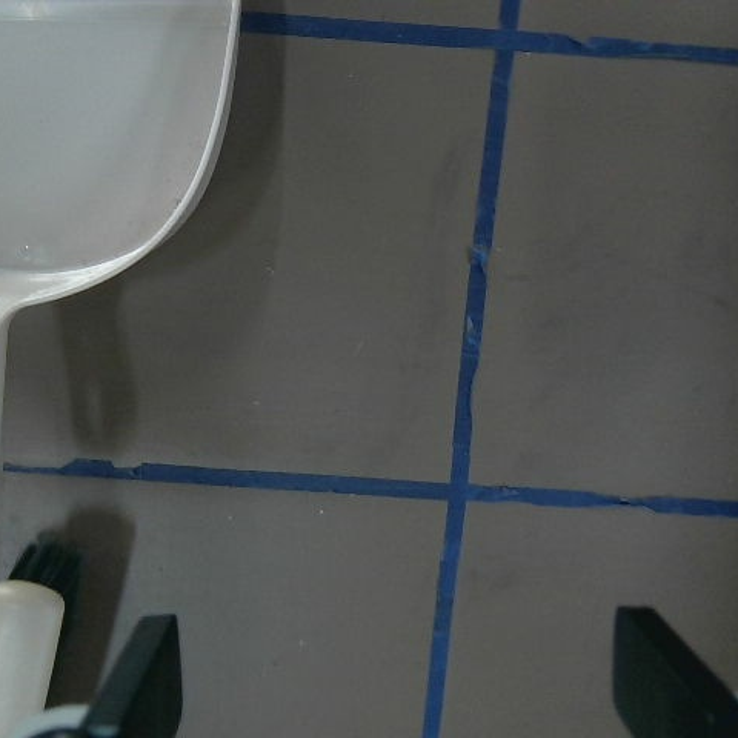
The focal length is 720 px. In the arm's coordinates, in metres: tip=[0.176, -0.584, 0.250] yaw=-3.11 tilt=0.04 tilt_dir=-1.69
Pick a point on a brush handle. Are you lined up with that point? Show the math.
Brush handle: at (19, 629)
Spot straight below the gripper: (358, 437)
Error right in the image ≈ -0.178 m
Error up in the image ≈ -0.087 m
Image right, in the arm's axes = (cos(yaw), sin(yaw)) = (cos(-3.11), sin(-3.11)) = (-1.000, -0.032)
Image up, in the arm's axes = (-sin(yaw), cos(yaw)) = (0.032, -1.000)
Move = error right × image right + error up × image up = -0.178 × (-1.000, -0.032) + (-0.087) × (0.032, -1.000) = (0.175, 0.093) m
Target = tip + move = (0.176, -0.584) + (0.175, 0.093) = (0.351, -0.491) m
Length of the move = √(0.175² + 0.093²) = 0.198 m
Lined up (within 0.02 m)? 0.198 ≥ 0.02, so no
